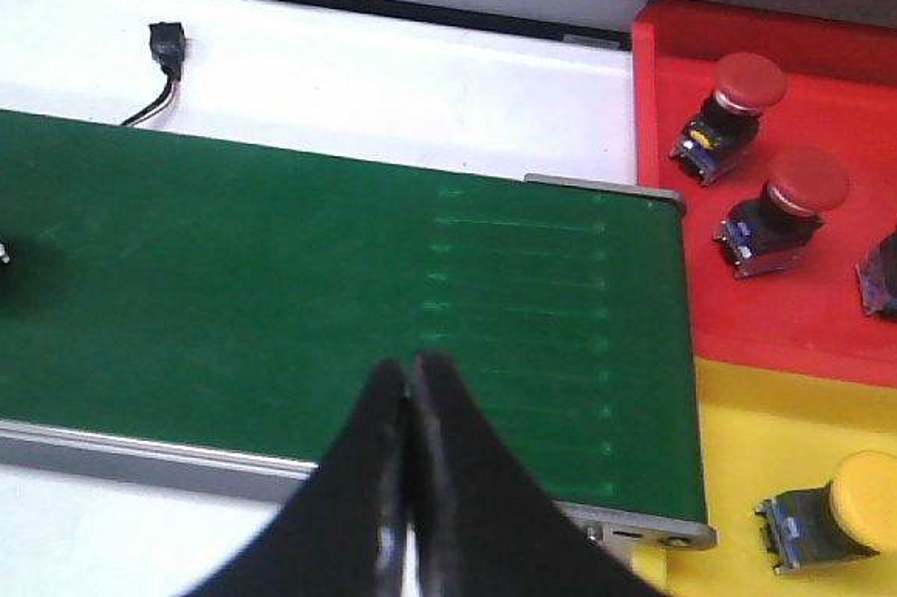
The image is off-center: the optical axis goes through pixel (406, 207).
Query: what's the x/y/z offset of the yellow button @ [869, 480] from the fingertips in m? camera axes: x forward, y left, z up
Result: [0.174, -0.172, -0.071]
